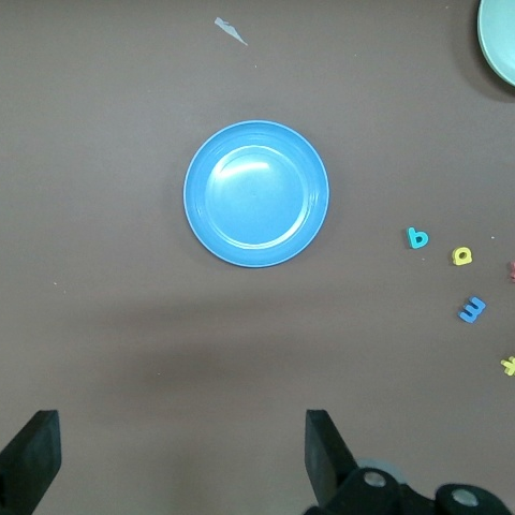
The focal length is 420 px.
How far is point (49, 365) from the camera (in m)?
0.613
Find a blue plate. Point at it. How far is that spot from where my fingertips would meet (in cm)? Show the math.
Where the fingertips would meet: at (184, 419), depth ≈ 16.4 cm
Blue plate: at (255, 190), depth ≈ 57.8 cm
Forward = object depth - fingertip depth = 57.8 - 16.4 = 41.4 cm
Right of the fingertips ≈ 7.3 cm
Down from the fingertips ≈ -16.2 cm
Total distance = sqrt(forward^2 + right^2 + down^2) = sqrt(41.4^2 + 7.3^2 + (-16.2)^2) = 45.1 cm
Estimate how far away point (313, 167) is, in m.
0.565
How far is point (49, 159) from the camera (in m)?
0.576
